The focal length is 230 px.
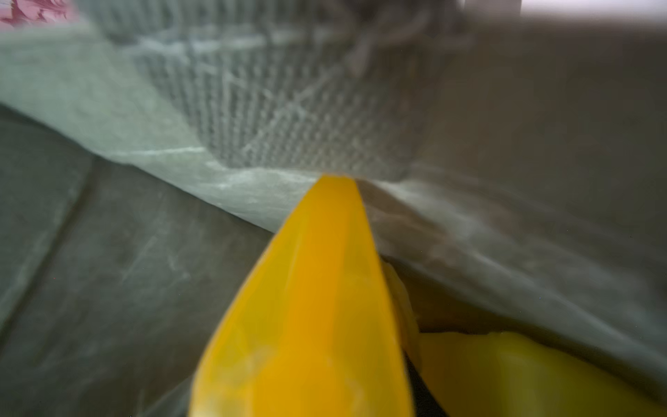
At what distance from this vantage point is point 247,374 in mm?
54

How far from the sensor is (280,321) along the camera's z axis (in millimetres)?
62

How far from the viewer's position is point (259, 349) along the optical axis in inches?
2.25

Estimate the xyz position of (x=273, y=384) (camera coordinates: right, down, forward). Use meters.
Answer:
(-0.012, 0.040, 0.054)

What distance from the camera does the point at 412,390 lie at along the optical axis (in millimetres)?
58

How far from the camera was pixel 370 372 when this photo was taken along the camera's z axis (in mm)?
56

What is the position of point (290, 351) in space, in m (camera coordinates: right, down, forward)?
(-0.008, 0.034, 0.057)

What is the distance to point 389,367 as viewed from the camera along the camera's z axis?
5.8 centimetres

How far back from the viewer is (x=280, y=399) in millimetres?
52

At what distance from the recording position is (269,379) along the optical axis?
5.4 centimetres

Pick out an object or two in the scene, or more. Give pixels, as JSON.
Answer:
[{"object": "yellow pump spout", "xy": [310, 307]}]
